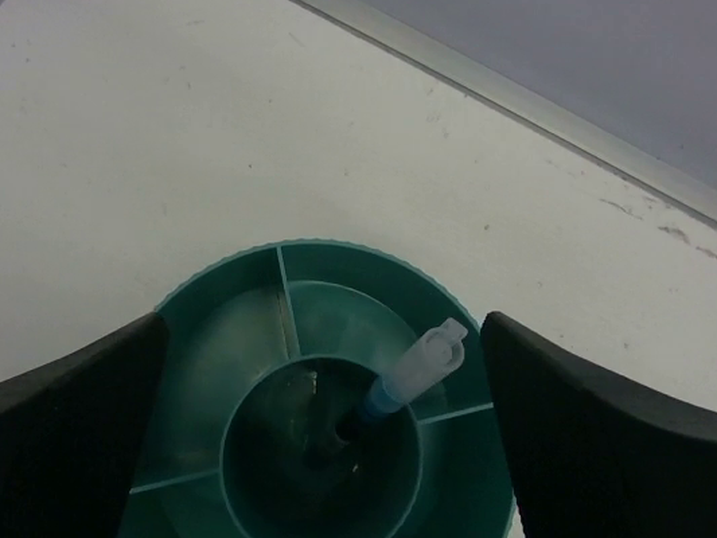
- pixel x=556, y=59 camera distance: 32.0 cm
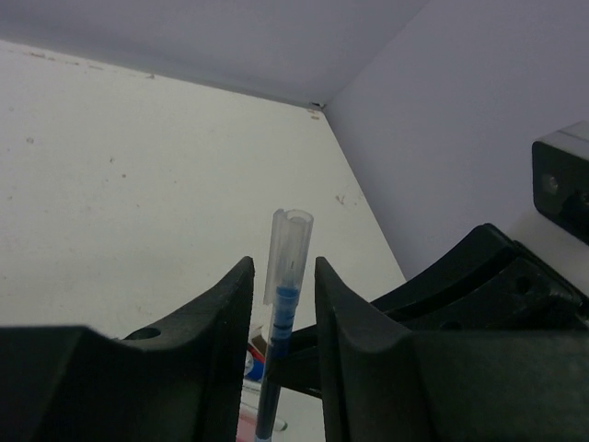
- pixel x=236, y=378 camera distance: 10.6 cm
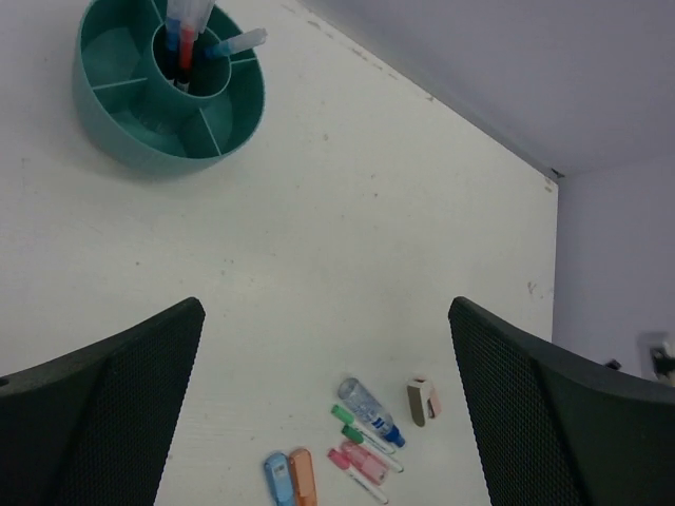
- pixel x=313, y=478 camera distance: 48.0 cm
